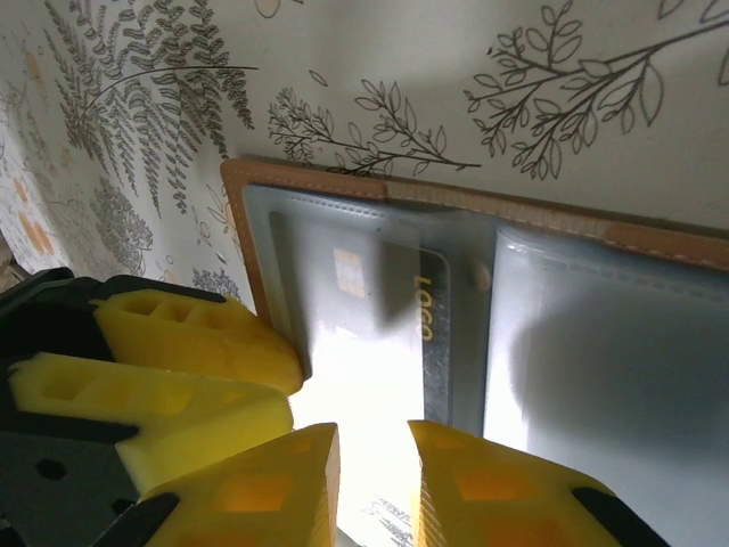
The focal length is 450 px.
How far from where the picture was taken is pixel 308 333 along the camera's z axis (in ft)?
0.430

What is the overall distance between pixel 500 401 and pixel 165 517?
0.066 metres

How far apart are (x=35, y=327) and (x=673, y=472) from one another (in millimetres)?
164

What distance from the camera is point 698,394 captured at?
69 mm

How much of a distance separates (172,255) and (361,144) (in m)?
0.129

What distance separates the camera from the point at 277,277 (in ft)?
0.424

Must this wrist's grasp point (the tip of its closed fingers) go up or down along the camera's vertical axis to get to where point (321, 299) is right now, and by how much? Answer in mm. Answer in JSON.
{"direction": "up", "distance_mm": 29}

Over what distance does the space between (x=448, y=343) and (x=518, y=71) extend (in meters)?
0.054

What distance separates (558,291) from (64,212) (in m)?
0.307

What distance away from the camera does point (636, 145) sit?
0.064m

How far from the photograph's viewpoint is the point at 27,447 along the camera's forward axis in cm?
8.8

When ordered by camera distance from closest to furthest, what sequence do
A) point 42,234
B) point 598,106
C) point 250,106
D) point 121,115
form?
point 598,106
point 250,106
point 121,115
point 42,234

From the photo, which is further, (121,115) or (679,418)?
(121,115)

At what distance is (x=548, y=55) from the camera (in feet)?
0.218

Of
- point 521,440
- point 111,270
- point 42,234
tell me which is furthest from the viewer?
point 42,234

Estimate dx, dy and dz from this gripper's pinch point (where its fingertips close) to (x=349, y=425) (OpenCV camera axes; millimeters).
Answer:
(-7, 14, 51)

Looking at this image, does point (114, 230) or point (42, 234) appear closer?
point (114, 230)

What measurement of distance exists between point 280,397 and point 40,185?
28.0 centimetres

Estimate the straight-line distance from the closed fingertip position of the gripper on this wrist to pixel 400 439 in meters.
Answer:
0.038

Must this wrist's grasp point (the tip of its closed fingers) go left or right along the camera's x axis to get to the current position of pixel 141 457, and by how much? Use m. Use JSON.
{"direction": "left", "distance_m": 0.047}

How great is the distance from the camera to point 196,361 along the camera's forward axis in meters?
0.136

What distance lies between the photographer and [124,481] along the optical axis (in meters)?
0.092

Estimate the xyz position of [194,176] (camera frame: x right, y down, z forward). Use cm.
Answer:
(-6.0, -3.3, 15.2)

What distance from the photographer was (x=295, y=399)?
0.161m

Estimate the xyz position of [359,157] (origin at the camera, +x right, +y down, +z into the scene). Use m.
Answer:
(-0.002, -0.026, 0.100)

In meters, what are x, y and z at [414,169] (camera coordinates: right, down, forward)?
(0.009, -0.021, 0.091)
